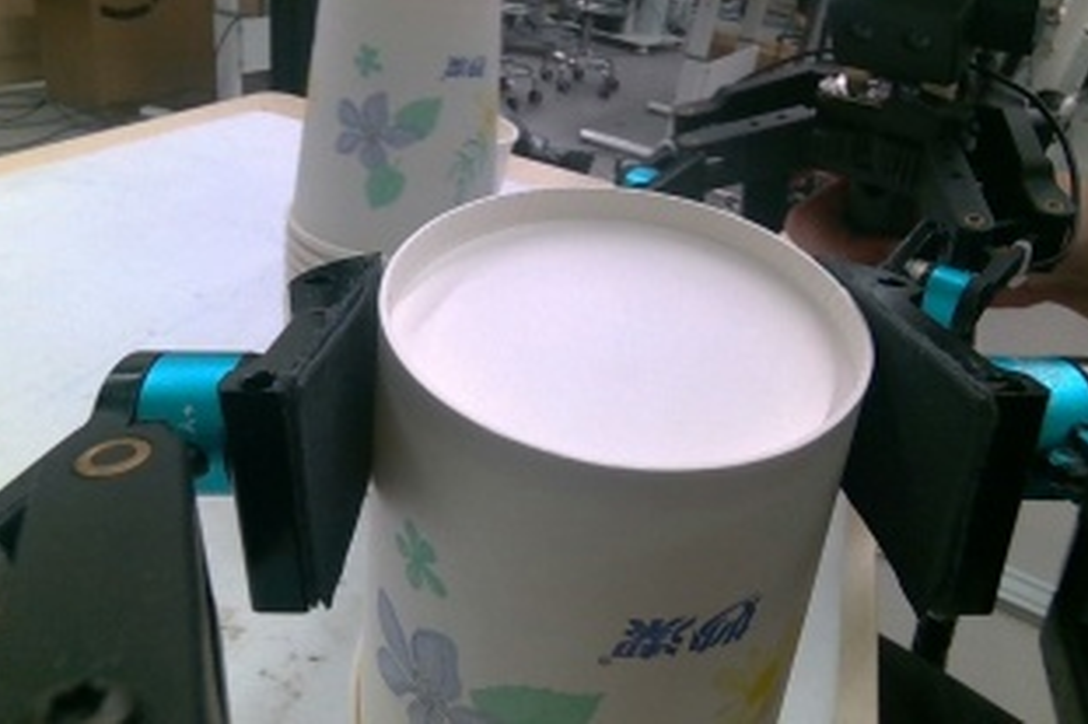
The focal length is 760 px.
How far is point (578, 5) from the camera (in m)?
3.98
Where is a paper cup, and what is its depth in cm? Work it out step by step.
Position in the image: (397, 162)
Endpoints: (309, 98), (493, 122)
Size in the image = sqrt((493 - 309)^2 + (122 - 98)^2) = 186 px
Physical size ≈ 5.5 cm
Distance = focal length * physical size / size in the image = 760 * 5.5 / 186 = 22.5 cm
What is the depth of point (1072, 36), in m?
2.57
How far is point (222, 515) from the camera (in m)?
0.26
